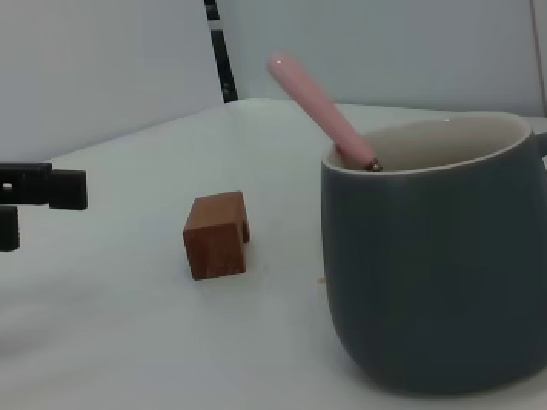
From the camera's viewpoint, the farther of the point at (159, 373) and the cup @ (452, 252) is the point at (159, 373).
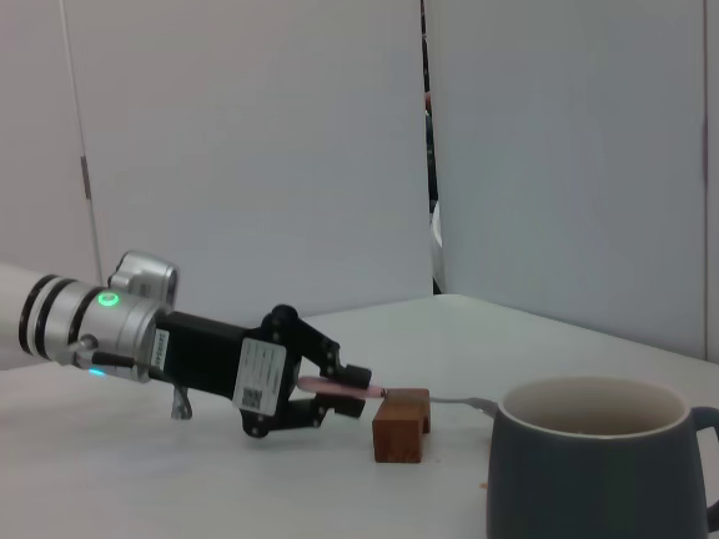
From the camera's viewpoint, the farther of the point at (553, 371) and the handle @ (325, 387) is the point at (553, 371).
